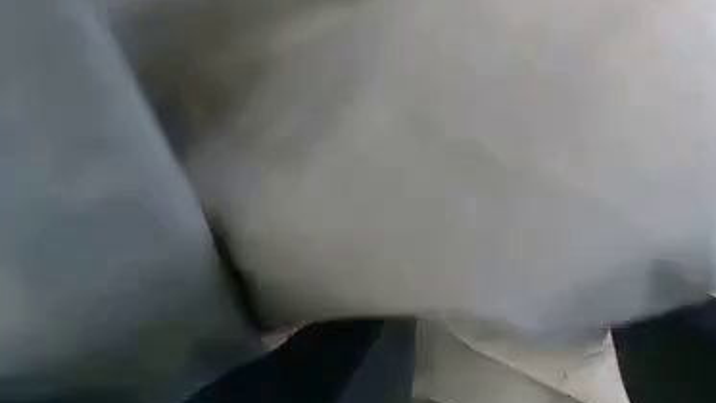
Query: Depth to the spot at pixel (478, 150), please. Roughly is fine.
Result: around 8 cm
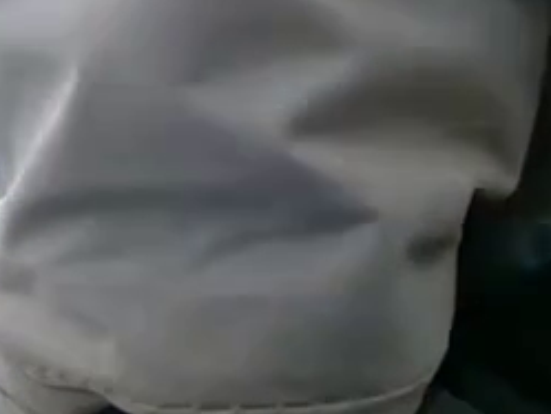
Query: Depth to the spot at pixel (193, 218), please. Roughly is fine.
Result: around 7 cm
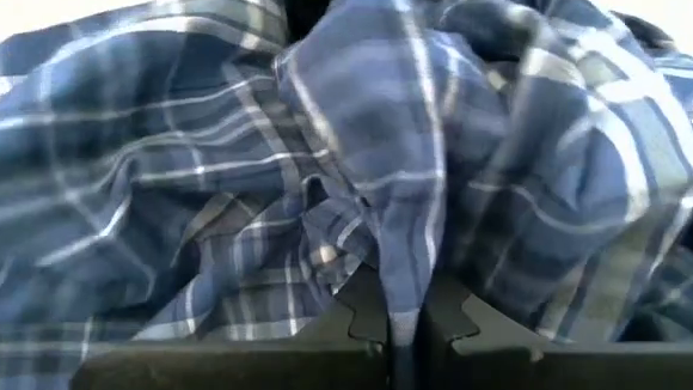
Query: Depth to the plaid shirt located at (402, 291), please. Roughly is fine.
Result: around 7 cm
